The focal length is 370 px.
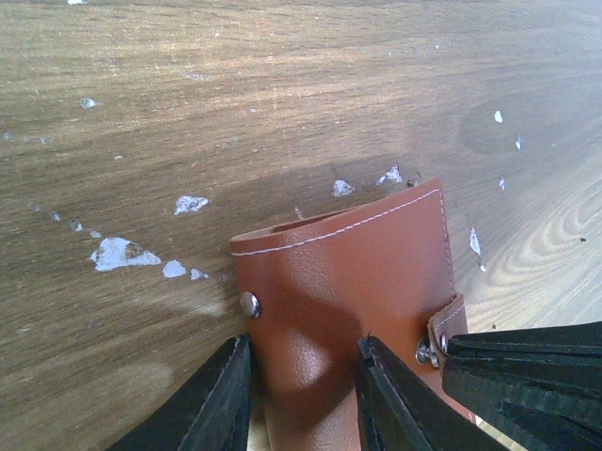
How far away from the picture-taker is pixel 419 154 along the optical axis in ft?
0.459

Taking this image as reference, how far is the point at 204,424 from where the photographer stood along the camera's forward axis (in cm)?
6.1

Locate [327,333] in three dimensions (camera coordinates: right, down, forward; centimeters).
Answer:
(0.7, 2.5, 9.0)

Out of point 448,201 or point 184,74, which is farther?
point 448,201

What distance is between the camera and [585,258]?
24.2cm

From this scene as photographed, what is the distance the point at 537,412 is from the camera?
98 mm

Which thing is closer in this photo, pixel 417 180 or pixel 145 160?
pixel 145 160

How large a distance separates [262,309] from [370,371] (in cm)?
2.7

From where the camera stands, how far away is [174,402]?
6.2 cm

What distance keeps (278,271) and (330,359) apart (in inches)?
1.05

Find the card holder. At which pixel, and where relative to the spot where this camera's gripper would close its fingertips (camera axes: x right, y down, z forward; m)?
[329, 282], offset (0.006, -0.022, -0.007)

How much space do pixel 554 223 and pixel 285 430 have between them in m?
0.201

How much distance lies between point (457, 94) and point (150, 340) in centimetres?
14.7

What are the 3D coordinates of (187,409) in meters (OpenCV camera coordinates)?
(-0.018, 0.030, 0.060)

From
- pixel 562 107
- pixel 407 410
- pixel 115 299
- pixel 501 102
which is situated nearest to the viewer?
pixel 407 410

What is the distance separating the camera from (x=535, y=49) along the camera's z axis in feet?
0.636

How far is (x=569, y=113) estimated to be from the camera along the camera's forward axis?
0.222 meters

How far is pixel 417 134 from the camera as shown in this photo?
0.139 meters
